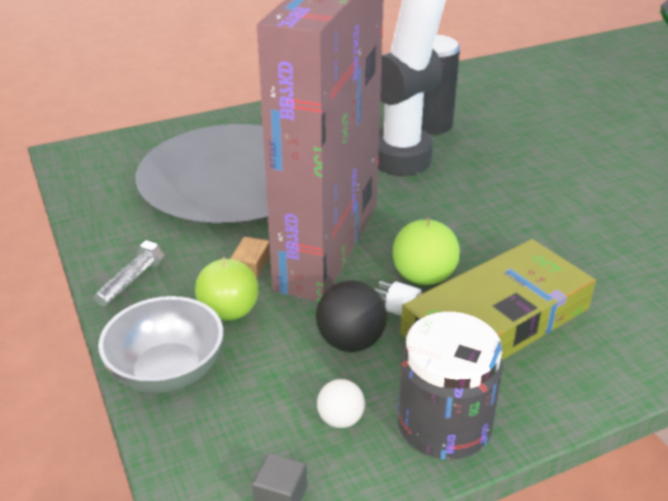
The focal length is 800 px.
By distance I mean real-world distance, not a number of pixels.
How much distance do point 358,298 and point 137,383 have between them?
0.204 m

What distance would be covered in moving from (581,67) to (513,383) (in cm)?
72.3

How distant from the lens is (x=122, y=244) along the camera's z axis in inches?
35.36

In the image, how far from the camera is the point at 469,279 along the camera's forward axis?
0.785m

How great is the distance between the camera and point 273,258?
2.638 feet

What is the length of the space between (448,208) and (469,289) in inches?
7.92

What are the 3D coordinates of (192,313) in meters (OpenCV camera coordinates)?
(-0.134, 0.060, 0.763)

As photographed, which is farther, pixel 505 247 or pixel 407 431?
pixel 505 247

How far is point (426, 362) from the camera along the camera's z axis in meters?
0.613

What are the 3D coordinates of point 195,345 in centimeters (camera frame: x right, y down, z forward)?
(-13.0, 8.9, 75.8)

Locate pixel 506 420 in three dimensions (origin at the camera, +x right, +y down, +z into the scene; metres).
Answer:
(0.148, 0.146, 0.693)

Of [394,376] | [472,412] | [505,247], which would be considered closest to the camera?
[472,412]

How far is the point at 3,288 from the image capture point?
7.188 feet

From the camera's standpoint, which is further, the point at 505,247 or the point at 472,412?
the point at 505,247

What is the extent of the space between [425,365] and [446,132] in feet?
1.818

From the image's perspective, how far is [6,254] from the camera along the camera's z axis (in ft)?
7.591

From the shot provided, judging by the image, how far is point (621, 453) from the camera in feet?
5.711

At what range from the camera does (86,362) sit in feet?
6.452

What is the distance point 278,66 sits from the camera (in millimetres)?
676

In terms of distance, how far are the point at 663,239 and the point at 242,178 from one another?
50.2 cm

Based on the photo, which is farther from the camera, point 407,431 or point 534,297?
point 534,297

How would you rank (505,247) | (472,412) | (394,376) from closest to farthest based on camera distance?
(472,412) → (394,376) → (505,247)

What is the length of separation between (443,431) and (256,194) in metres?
0.435
